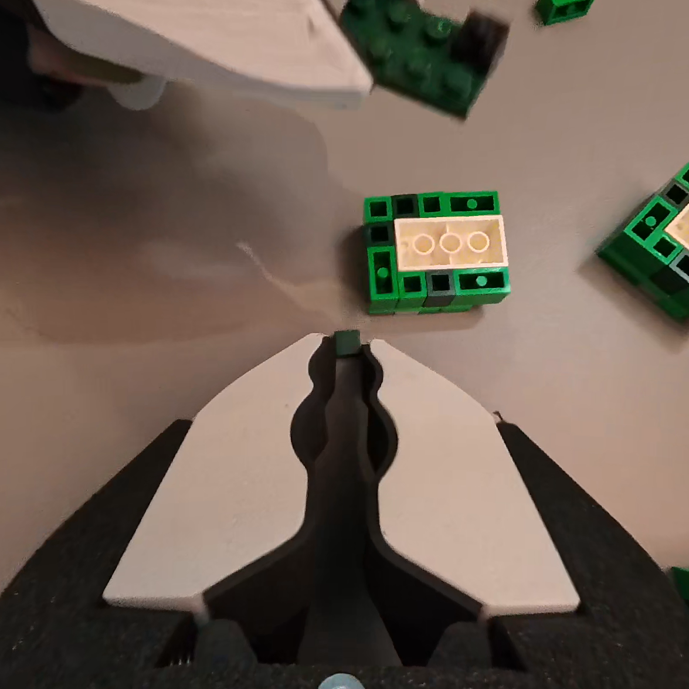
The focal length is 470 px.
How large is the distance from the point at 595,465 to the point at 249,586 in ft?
0.384

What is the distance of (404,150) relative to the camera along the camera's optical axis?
6.57 inches

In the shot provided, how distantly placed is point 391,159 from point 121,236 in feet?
0.307

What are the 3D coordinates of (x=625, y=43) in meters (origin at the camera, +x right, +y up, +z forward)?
(0.101, 0.107, 0.178)

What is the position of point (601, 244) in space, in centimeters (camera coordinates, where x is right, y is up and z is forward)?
(8.5, 3.2, 15.7)

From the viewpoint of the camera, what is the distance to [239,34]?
0.270 feet

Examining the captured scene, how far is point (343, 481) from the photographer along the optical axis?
0.452 ft

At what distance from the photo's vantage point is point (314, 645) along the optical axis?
12.6 centimetres

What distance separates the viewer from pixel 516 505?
2.95 inches

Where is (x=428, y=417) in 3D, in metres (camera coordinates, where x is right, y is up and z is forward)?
(0.017, -0.015, 0.095)

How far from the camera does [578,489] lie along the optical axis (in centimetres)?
7.8

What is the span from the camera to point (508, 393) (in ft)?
0.475

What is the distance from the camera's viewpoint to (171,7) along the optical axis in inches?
3.09

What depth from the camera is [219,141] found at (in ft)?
0.549
